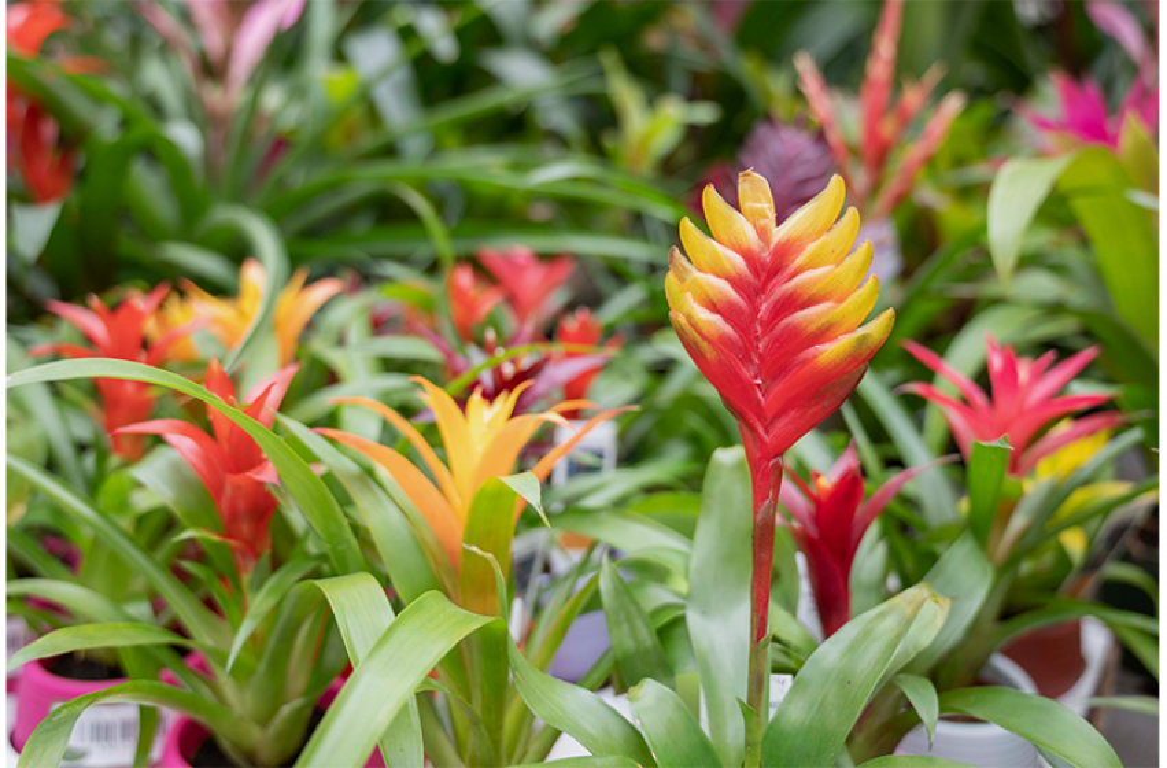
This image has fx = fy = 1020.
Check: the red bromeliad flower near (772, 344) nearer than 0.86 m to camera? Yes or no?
Yes.

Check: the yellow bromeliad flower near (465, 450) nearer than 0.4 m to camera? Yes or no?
No.

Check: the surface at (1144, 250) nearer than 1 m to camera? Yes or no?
Yes.

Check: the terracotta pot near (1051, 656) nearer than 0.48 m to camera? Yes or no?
No.

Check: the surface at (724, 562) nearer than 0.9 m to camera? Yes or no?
Yes.

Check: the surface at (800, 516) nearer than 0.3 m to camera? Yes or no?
No.

